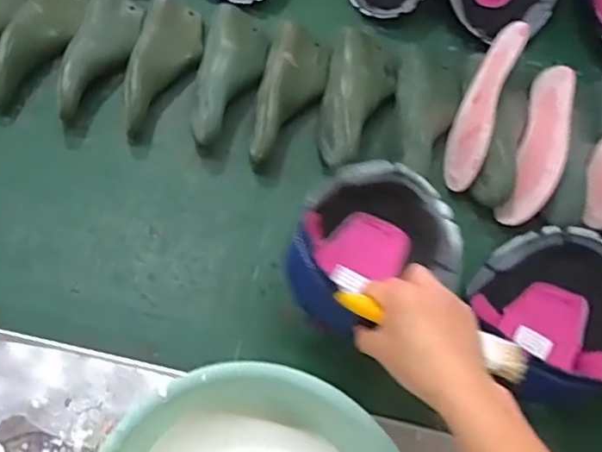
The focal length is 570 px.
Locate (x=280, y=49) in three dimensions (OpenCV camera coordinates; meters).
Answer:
(-0.030, -0.239, 0.756)

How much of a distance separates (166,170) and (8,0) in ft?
1.152

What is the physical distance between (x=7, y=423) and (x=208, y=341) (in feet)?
0.790

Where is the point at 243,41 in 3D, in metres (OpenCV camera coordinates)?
(-0.081, -0.256, 0.769)

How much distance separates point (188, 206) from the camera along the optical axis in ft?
2.382

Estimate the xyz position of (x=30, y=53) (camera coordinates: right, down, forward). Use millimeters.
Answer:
(-365, -233, 701)

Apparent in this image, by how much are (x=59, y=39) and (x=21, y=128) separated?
13.6cm

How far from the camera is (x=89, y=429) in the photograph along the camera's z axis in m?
0.612

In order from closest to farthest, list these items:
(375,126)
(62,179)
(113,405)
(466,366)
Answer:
1. (466,366)
2. (113,405)
3. (62,179)
4. (375,126)

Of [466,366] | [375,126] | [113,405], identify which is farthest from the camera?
[375,126]

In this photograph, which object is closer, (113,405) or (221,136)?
(113,405)

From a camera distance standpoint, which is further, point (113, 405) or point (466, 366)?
point (113, 405)

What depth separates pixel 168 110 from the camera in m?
0.759

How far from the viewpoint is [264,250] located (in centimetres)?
72.7

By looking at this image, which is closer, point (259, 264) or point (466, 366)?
point (466, 366)

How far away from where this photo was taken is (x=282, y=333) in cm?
69.6

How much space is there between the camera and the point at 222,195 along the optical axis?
0.744m

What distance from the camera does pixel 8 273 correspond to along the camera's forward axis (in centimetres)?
65.8

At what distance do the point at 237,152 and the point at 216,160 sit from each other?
32 mm

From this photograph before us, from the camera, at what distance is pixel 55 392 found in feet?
2.021

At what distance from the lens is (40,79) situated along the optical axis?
739mm

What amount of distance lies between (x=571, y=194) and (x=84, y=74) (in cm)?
62.7

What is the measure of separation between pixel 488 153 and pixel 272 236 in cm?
28.3
